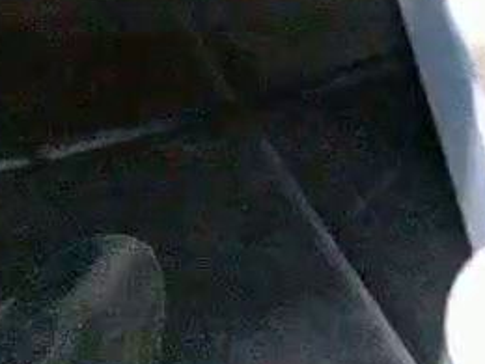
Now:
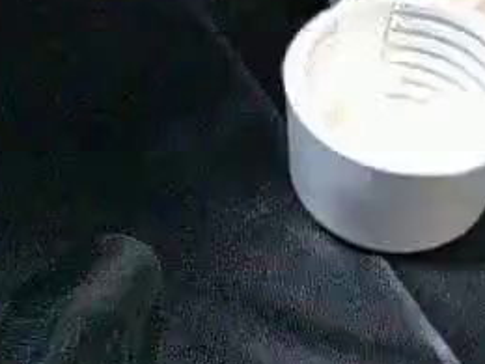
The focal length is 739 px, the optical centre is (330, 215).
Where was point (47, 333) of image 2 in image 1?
on the gripper
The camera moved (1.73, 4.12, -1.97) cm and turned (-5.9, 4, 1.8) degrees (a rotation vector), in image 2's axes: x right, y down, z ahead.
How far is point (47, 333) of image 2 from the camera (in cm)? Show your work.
Same point in image 1: it moves with the camera, so can't triangulate
Depth by eye ≈ 7.5 cm
